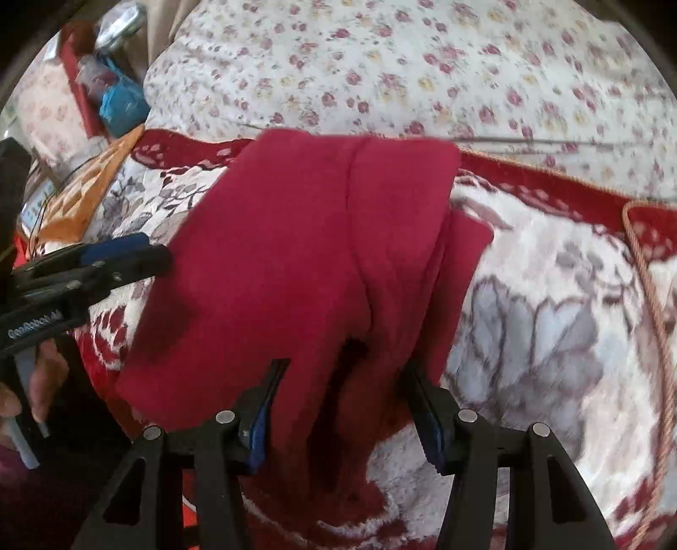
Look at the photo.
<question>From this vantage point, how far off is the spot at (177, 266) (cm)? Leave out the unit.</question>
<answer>14.1</answer>
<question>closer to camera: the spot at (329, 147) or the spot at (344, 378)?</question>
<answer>spot at (344, 378)</answer>
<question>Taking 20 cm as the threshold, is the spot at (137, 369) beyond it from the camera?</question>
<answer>No</answer>
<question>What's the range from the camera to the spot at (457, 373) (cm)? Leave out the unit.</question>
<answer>13.5</answer>
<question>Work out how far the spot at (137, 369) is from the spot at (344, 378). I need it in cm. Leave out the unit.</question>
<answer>13.4</answer>
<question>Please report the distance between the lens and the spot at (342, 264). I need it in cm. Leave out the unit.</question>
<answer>11.2</answer>
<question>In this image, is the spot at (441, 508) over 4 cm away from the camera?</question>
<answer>Yes</answer>
